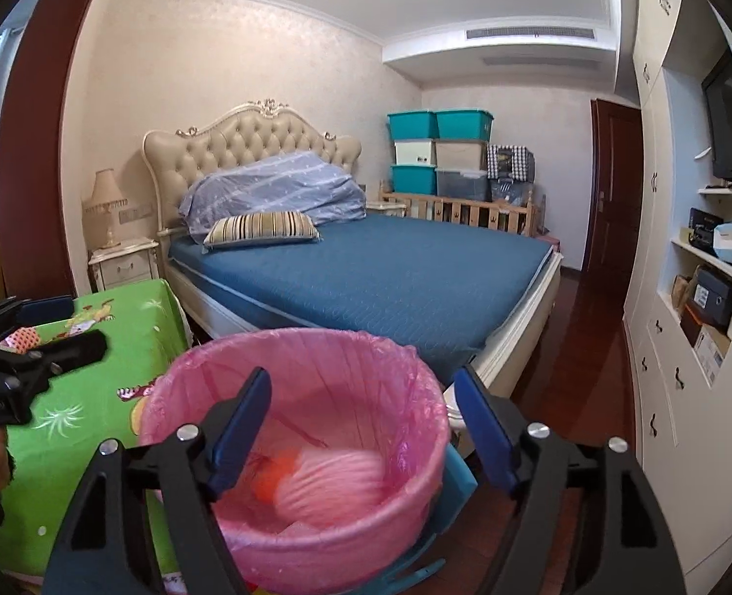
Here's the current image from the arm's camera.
Point to a bed.

column 389, row 276

Find any bin and give the pixel.

column 413, row 501

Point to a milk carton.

Not in the image

Work out how far the spot at column 239, row 210 is from the camera's viewpoint. No need to be exact. Write numbers in words.

One thousand six hundred eight millimetres

